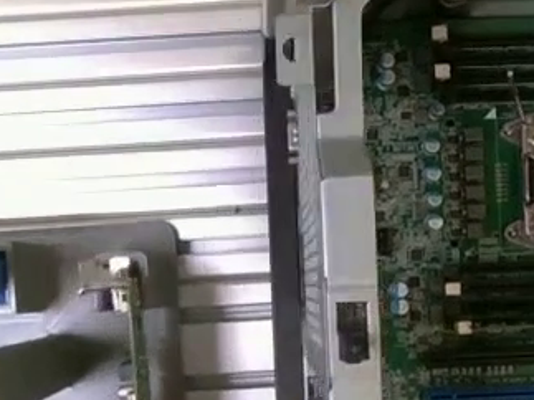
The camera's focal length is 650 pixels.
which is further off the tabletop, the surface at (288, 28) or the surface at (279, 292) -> The surface at (288, 28) is higher.
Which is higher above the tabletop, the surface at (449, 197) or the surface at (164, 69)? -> The surface at (449, 197) is higher.
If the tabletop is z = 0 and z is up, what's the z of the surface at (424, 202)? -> It's 2.1 centimetres up.
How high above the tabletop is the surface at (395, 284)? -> Its height is 2.7 centimetres.
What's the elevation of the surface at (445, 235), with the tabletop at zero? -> It's 2.0 centimetres up.
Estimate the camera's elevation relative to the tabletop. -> The camera is at 37.7 centimetres.
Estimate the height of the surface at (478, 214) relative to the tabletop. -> It's 2.6 centimetres up.
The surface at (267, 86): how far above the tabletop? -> Its height is 1.7 centimetres.
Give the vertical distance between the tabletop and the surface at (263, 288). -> Its height is 0.0 centimetres.
